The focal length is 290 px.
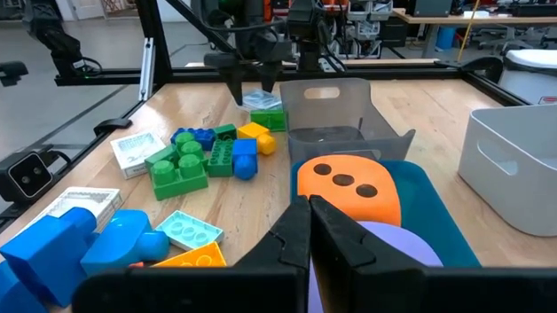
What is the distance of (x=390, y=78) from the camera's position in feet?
2.249

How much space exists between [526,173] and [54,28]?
884mm

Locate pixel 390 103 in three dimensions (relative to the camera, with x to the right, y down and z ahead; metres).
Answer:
(0.223, -0.106, 0.568)

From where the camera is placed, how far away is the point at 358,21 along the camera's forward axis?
203.2 cm

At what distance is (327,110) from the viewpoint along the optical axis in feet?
1.541

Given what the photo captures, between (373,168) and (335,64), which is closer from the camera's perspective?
(373,168)

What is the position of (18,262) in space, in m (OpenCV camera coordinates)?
(-0.187, 0.076, 0.204)

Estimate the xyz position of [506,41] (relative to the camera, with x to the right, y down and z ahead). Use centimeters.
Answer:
(242.1, -122.6, 301.4)

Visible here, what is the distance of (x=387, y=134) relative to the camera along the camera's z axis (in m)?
0.359

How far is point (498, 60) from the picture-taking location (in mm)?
659

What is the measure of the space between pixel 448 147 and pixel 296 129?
0.764 ft

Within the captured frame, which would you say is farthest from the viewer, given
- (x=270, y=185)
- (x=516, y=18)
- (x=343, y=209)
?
(x=516, y=18)

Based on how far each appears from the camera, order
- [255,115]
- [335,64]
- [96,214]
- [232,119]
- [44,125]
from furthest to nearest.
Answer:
[44,125], [335,64], [232,119], [255,115], [96,214]

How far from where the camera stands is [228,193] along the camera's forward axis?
0.352 meters

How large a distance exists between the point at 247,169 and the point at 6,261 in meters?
0.230

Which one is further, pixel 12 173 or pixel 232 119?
pixel 232 119

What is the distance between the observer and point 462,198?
33.2 cm

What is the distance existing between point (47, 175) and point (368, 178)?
1.279ft

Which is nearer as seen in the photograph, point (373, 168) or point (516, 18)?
point (373, 168)

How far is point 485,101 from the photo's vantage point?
564 mm

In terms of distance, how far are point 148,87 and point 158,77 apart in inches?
2.61

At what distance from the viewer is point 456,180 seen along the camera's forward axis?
1.178 ft

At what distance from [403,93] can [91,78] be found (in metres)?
0.740
